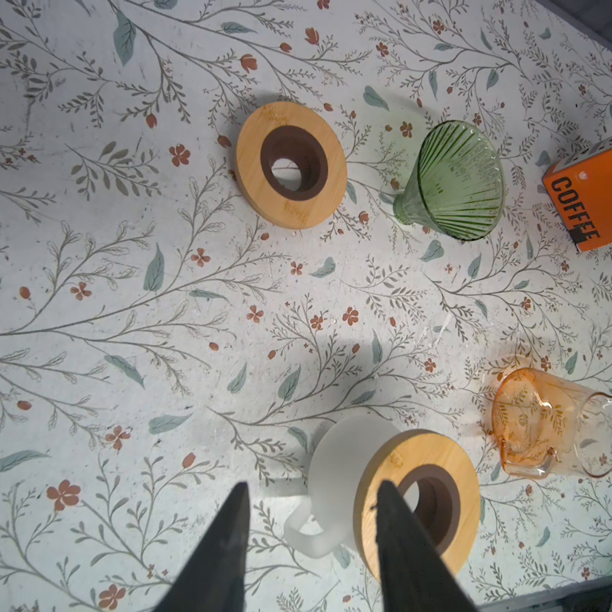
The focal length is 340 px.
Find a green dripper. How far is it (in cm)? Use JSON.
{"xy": [452, 196], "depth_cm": 33.6}
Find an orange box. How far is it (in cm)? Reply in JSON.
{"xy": [602, 185], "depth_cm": 40.1}
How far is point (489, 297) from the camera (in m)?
0.402
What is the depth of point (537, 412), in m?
0.422
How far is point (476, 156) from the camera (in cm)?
31.0
